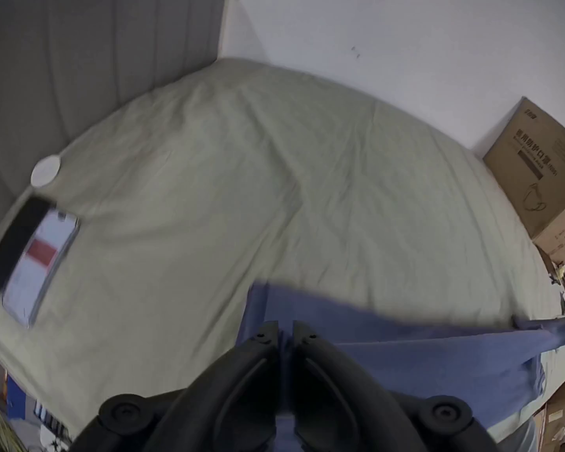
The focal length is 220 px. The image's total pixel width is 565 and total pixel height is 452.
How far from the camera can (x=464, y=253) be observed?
0.328 metres

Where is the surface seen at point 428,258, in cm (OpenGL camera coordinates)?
(22.5, -5.1, -29.6)

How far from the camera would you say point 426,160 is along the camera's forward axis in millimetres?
532

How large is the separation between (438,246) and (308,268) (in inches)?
9.83

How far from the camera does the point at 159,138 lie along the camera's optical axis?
13.05 inches

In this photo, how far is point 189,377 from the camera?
0.149 m

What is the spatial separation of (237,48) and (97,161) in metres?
0.890

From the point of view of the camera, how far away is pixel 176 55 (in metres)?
0.503

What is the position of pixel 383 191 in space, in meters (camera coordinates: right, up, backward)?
(0.182, 0.062, -0.371)

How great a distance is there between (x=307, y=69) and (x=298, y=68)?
3.7cm

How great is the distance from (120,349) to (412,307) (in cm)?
32.1

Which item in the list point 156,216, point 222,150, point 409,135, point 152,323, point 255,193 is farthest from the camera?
point 409,135

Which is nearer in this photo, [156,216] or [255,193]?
[156,216]

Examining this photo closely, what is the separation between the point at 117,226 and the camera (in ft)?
0.712

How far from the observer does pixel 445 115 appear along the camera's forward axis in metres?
0.834

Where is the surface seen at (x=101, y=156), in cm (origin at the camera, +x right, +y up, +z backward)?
(-29.8, 11.4, -27.9)

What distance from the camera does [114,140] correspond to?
1.013 ft

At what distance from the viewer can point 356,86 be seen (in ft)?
2.814

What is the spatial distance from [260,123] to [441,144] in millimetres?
759

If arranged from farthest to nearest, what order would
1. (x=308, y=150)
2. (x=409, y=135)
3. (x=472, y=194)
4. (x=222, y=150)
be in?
1. (x=409, y=135)
2. (x=472, y=194)
3. (x=308, y=150)
4. (x=222, y=150)

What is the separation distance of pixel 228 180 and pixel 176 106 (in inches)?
10.94

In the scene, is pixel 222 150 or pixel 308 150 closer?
pixel 222 150
